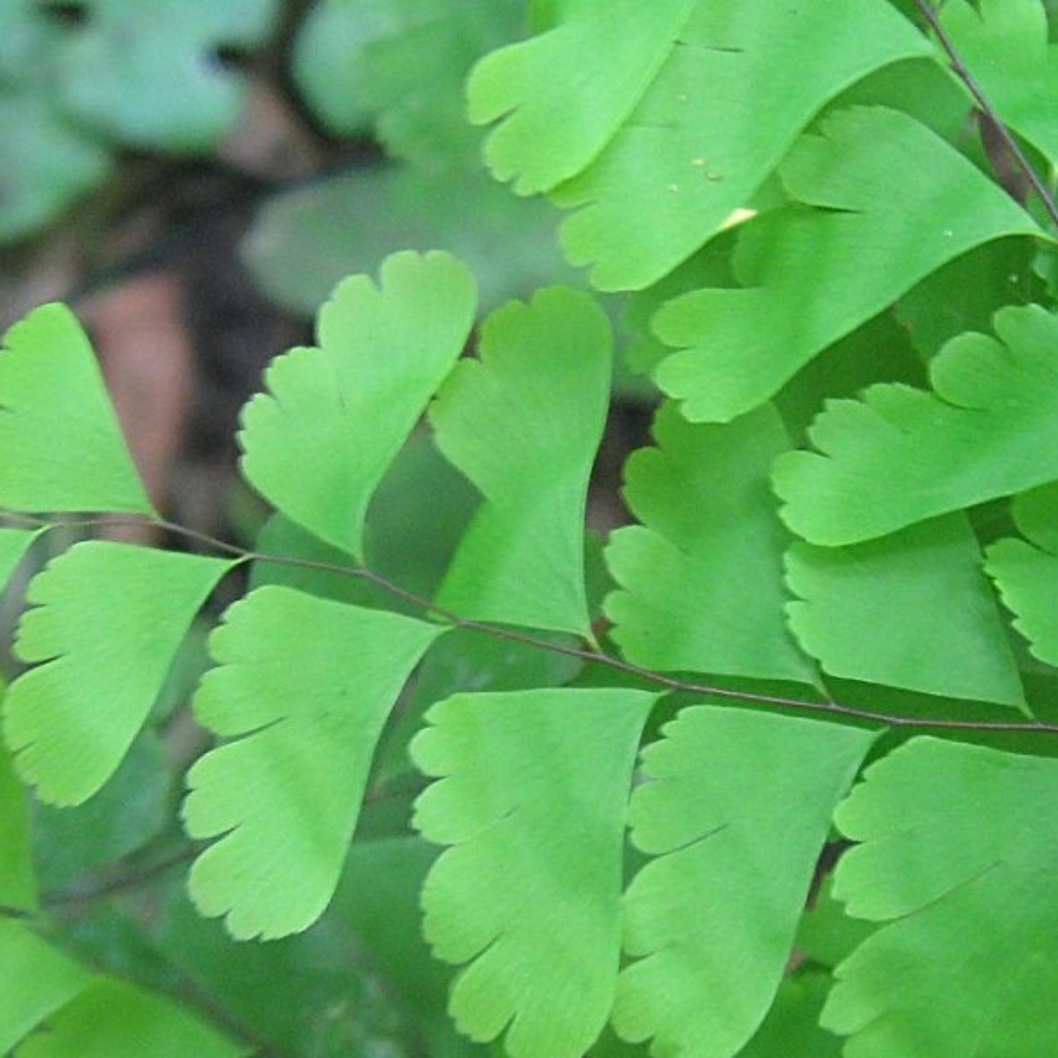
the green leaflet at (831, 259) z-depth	11cm.
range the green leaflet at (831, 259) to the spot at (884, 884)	3cm.
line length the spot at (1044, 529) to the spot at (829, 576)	1cm.
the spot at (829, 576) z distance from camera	11cm.
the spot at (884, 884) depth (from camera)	10cm.
